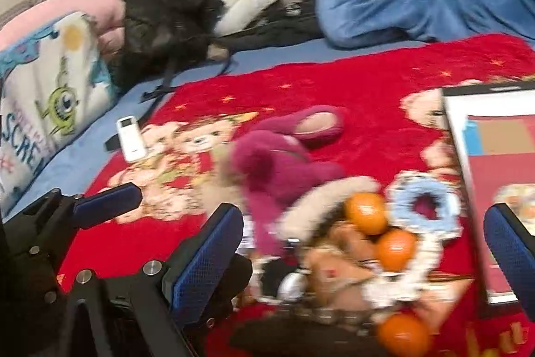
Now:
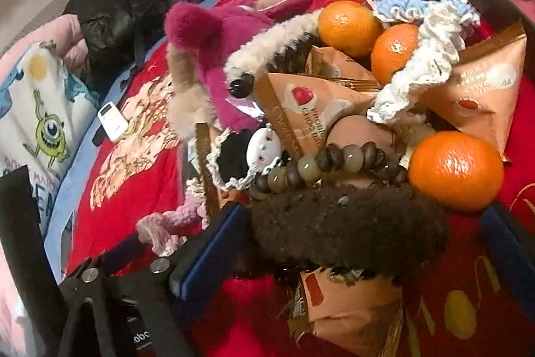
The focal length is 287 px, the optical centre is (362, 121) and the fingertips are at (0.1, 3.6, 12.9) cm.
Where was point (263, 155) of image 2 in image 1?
[293, 290]
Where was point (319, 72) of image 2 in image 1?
[340, 245]
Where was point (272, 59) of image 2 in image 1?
[312, 229]
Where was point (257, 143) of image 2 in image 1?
[291, 282]
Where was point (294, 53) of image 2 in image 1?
[326, 222]
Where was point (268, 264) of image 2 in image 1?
[279, 355]
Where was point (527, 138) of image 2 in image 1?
[454, 323]
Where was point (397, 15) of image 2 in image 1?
[403, 225]
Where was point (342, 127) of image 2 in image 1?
[348, 292]
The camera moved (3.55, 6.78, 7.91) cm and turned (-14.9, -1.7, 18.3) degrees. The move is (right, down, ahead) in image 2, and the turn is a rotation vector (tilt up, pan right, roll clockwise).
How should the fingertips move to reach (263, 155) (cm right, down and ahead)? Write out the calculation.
Match in image 1: (293, 290)
Lens distortion: noticeable, but triangulation still works here
With the camera's turn undone = (293, 290) rotated by (14.9, 1.7, -18.3) degrees = (348, 211)
Shift in x = 348 - 263 = 85 px
Pixels from centre = 348 - 362 = -14 px
Depth = (focal length × move right - pixels from centre × move ahead) / shift = (287 × 3.55 - (-14) × 7.91) / 85 = (1018.85 - (-110.74)) / 85 = 1129.59 / 85 = 13.3 cm
Right of the camera ≈ -4.9 cm
Down from the camera ≈ 1.6 cm
Offset = (right, down, depth) - fingertips = (-4.9, 1.6, 13.3) - (0.1, 3.6, 12.9) = (-5.0, -2.0, 0.4) cm
Between the fingers? no
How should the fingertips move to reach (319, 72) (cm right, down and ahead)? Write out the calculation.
Match in image 1: (340, 245)
Lens distortion: too large to triangulate
Estimated depth ≈ 15.1 cm
Right of the camera = (x - centre x) × depth / focal length = (319 - 362) × 15.1 / 287 = -2.3 cm
Down from the camera = (y - centre y) × depth / focal length = (72 - 121) × 15.1 / 287 = -2.6 cm
Offset = (right, down, depth) - fingertips = (-2.3, -2.6, 15.1) - (0.1, 3.6, 12.9) = (-2.4, -6.2, 2.2) cm
Between the fingers? no
